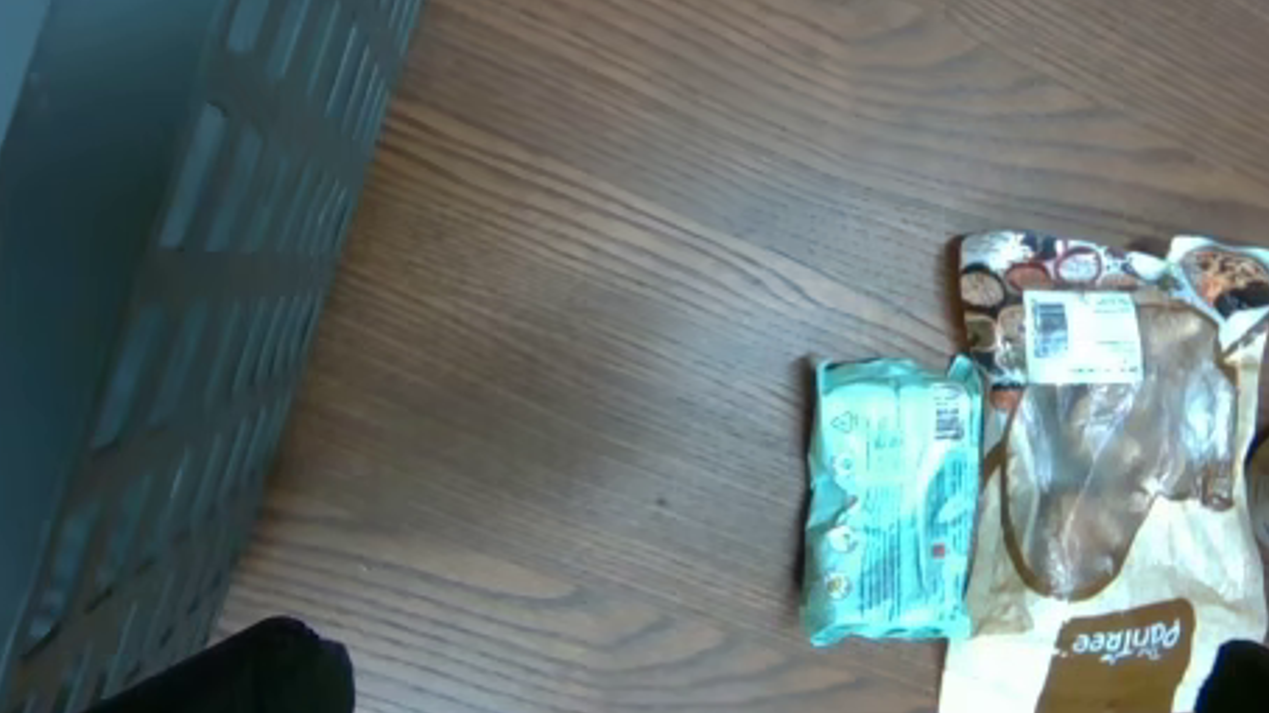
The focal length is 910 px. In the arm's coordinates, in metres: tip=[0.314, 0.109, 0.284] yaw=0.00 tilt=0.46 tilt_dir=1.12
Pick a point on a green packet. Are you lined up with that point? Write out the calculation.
Green packet: pixel (898, 412)
Where the gripper would land: (618, 406)
Error right in the image ≈ 0.114 m
Error up in the image ≈ -0.001 m
Image right, in the arm's axes = (cos(yaw), sin(yaw)) = (cos(0.00), sin(0.00)) = (1.000, 0.000)
Image up, in the arm's axes = (-sin(yaw), cos(yaw)) = (0.000, 1.000)
Move = error right * image right + error up * image up = 0.114 * (1.000, 0.000) + (-0.001) * (0.000, 1.000) = (0.114, -0.001) m
Goal = tip + move = (0.314, 0.109) + (0.114, -0.001) = (0.428, 0.108) m
Distance to move = sqrt(0.114^2 + (-0.001)^2) = 0.114 m
Lined up (within 0.02 m)? 0.114 >= 0.02, so no
